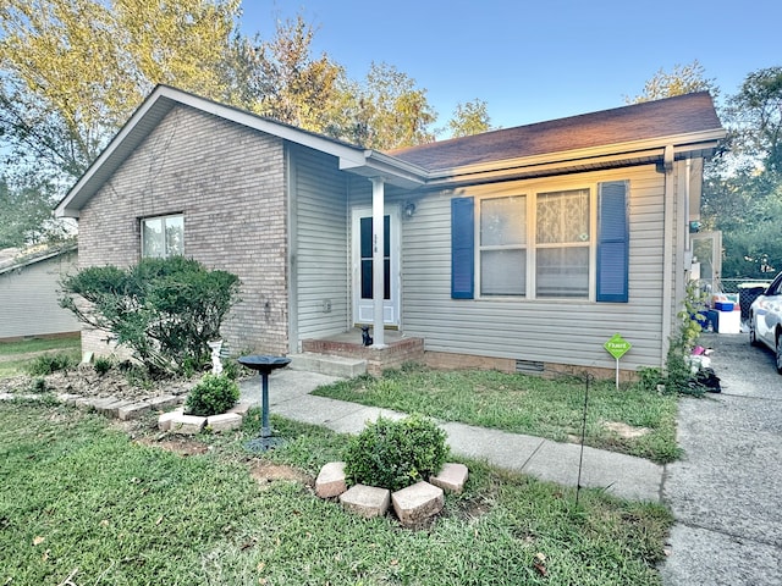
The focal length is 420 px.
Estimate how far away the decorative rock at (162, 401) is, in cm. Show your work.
Edges: (149, 405), (181, 399)
Physical size: about 36.3 cm
Apparent size = sqrt((181 - 149)^2 + (405 - 399)^2) = 33 px
Depth = focal length * physical size / apparent size = 420 * 36.3 / 33 = 462.0 cm
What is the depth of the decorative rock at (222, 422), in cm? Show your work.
Edges: (205, 426), (242, 419)
Physical size: about 34.6 cm
Apparent size = sqrt((242 - 205)^2 + (426 - 419)^2) = 38 px
Depth = focal length * physical size / apparent size = 420 * 34.6 / 38 = 382.4 cm
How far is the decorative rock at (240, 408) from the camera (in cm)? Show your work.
Edges: (228, 411), (253, 403)
Physical size: about 26.5 cm
Apparent size = sqrt((253 - 228)^2 + (411 - 403)^2) = 26 px
Depth = focal length * physical size / apparent size = 420 * 26.5 / 26 = 428.1 cm
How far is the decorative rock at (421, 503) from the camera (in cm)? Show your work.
Edges: (394, 512), (443, 492)
Physical size: about 30.8 cm
Apparent size = sqrt((443 - 394)^2 + (512 - 492)^2) = 53 px
Depth = focal length * physical size / apparent size = 420 * 30.8 / 53 = 244.1 cm
